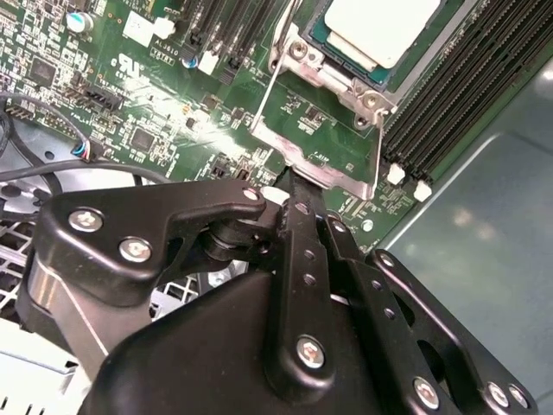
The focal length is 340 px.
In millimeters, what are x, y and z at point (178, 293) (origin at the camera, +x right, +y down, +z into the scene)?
(-48, 44, 172)

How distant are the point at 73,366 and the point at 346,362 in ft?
0.526

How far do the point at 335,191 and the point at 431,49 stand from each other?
0.091m

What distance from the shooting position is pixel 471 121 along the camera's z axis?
0.190m

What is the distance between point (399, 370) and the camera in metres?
0.068

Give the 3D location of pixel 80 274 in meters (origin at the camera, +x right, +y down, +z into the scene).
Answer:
(-0.037, 0.013, 0.064)

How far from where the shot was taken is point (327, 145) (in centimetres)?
19.8

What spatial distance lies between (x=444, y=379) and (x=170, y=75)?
6.90 inches

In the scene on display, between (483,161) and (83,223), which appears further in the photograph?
(483,161)

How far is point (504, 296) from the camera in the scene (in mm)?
140

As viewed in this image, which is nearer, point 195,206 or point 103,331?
point 103,331

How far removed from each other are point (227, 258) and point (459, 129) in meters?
0.154

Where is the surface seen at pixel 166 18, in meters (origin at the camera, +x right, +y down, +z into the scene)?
(-0.047, -0.081, 0.147)

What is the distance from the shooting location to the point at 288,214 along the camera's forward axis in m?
0.119

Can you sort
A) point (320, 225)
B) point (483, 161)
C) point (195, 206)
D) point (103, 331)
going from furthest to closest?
point (483, 161) → point (320, 225) → point (195, 206) → point (103, 331)

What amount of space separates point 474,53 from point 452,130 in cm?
4.1

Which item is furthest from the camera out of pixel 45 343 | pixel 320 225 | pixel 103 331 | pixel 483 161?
pixel 483 161

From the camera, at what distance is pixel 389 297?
0.092 meters

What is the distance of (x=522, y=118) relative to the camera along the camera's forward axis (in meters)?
0.176

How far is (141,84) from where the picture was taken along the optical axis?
0.180m

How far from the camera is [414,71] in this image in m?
0.176

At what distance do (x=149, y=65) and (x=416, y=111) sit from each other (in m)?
0.144

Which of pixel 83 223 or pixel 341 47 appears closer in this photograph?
pixel 83 223
